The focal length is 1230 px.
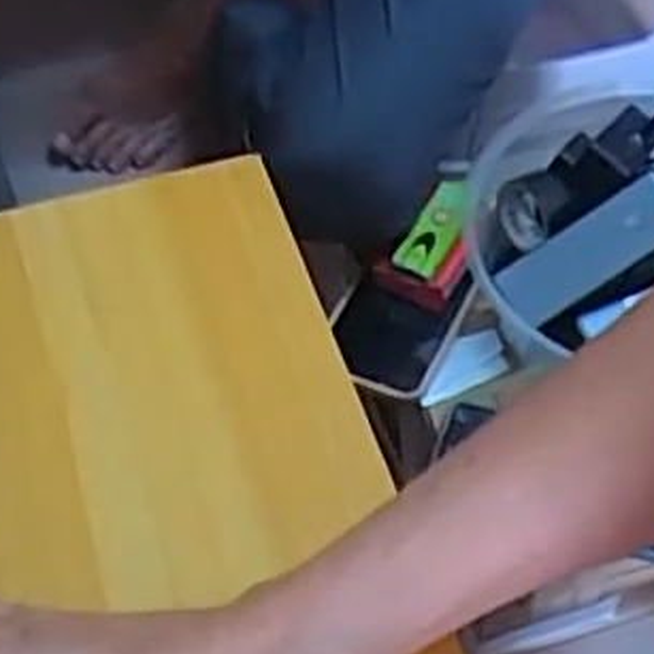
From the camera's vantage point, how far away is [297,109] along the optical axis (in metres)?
0.768

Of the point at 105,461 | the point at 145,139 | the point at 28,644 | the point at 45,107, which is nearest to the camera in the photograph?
the point at 28,644

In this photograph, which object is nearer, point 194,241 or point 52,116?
point 194,241

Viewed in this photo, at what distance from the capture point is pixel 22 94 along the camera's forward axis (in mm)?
1270

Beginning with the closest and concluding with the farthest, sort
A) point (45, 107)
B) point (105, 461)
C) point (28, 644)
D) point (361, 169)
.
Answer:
point (28, 644)
point (105, 461)
point (361, 169)
point (45, 107)

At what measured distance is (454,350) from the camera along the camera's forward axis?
82.4 centimetres

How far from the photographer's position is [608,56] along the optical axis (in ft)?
3.523

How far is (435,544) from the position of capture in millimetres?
305

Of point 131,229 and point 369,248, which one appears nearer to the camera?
point 131,229

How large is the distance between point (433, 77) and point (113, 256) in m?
0.395

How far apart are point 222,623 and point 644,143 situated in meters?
0.590

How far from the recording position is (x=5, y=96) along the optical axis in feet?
4.137

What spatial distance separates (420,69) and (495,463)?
51.2 centimetres

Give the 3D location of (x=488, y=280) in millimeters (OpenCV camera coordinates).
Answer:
(104, -30, 789)

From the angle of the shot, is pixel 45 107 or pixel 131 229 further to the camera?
pixel 45 107

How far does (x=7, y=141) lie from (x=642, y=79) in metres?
0.635

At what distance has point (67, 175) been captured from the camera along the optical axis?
3.816 feet

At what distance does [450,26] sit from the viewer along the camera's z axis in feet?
2.662

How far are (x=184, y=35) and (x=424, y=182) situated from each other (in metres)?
0.416

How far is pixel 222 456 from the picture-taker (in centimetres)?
40.7

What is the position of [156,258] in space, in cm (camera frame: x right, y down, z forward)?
(-6.1, -2.4, 44.9)

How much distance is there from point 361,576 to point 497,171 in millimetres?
548

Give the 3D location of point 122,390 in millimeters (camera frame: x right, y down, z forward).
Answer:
(-69, 22, 420)
